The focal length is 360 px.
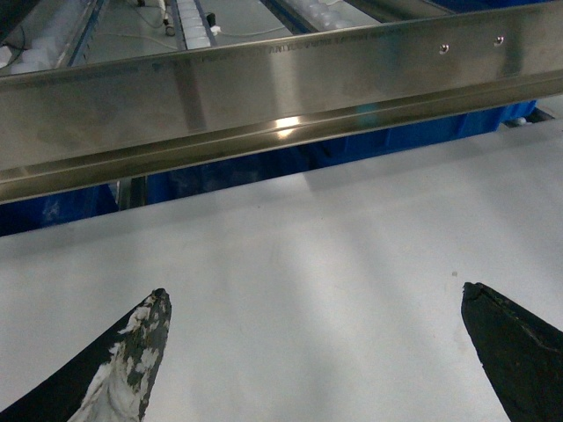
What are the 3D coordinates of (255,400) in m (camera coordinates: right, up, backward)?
(-0.026, -0.141, -0.273)

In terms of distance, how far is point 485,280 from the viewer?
13.55 inches

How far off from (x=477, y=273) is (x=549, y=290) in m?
0.068

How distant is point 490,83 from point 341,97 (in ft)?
0.540

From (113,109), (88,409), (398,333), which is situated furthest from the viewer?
(398,333)

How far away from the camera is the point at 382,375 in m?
0.286

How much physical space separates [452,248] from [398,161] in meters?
0.131

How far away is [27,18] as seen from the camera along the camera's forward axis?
0.466 meters

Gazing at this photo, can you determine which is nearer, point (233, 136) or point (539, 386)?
point (539, 386)

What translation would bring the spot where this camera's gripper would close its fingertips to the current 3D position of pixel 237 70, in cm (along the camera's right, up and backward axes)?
(-4.8, 13.5, -16.9)

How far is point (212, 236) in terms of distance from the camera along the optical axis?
0.365 metres

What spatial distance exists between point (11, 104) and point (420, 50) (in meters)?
0.314

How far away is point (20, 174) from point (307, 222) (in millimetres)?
255

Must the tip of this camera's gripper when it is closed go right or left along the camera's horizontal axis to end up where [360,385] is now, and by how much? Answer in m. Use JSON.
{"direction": "right", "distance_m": 0.047}

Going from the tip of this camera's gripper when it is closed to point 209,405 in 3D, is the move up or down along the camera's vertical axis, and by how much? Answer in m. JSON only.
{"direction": "down", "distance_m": 0.121}

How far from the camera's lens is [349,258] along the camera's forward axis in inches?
13.95

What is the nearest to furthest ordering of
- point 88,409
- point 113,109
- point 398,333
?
point 88,409, point 113,109, point 398,333

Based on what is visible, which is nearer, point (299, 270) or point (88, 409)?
point (88, 409)

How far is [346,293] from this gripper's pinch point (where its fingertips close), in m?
0.239

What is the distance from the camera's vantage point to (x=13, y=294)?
323mm

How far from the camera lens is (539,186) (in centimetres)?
42.3

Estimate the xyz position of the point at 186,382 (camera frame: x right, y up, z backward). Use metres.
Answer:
(-0.081, -0.130, -0.280)

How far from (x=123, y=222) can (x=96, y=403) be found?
0.338 metres

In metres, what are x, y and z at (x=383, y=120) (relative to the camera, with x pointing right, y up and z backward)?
(0.091, 0.096, -0.347)

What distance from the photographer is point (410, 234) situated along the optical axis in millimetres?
375

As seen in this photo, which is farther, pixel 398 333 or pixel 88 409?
pixel 398 333

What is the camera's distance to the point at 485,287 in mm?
96
